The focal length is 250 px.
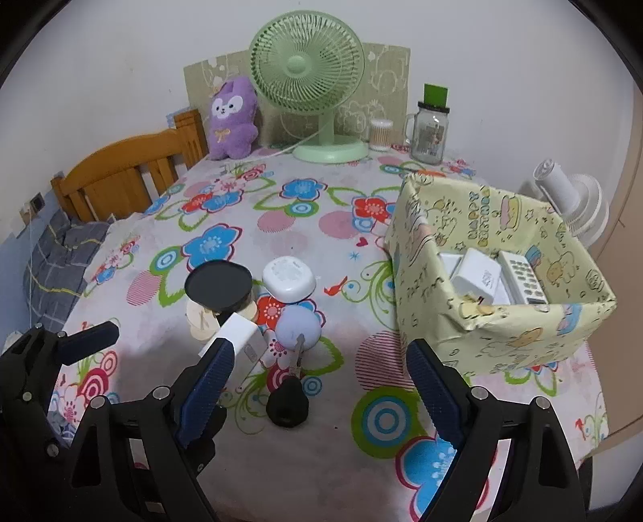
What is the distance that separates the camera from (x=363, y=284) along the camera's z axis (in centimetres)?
24.3

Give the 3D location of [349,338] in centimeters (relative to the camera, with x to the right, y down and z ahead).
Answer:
(2.5, 5.4, 20.3)

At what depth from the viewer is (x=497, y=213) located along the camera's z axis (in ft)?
0.681

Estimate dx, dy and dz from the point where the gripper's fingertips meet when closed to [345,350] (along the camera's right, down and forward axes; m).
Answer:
(0.020, 0.025, 0.067)

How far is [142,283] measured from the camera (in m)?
0.257

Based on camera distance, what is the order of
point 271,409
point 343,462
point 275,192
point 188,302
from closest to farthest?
point 343,462
point 271,409
point 188,302
point 275,192

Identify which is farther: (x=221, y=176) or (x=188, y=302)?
(x=221, y=176)

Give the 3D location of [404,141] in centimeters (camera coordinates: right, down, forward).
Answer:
(22.4, -35.6, 56.5)

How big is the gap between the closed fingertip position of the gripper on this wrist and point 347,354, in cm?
7.3

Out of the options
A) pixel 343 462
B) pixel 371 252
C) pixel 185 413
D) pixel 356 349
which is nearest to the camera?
pixel 185 413

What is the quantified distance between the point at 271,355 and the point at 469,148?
718mm

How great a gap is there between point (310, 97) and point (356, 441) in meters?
0.473

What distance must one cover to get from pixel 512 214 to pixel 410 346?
0.707ft

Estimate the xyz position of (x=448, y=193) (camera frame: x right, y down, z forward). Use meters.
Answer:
(0.123, -0.078, 0.206)

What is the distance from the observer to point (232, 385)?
17.0 centimetres

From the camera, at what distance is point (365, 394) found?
6.66 inches

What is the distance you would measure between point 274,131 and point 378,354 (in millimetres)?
615

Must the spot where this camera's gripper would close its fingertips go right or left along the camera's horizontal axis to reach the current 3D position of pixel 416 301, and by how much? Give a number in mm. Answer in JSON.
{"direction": "right", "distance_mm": 59}

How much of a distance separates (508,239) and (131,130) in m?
0.992

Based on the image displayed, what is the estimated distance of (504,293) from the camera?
212 millimetres

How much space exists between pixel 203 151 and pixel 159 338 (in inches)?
23.28

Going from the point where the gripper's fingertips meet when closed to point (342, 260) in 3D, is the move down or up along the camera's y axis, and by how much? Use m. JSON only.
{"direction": "up", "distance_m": 0.052}

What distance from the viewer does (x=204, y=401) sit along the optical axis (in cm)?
7.7

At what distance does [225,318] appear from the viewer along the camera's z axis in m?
0.209

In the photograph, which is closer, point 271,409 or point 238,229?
point 271,409

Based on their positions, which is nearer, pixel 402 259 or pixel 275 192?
pixel 402 259

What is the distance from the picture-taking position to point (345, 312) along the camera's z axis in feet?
0.729
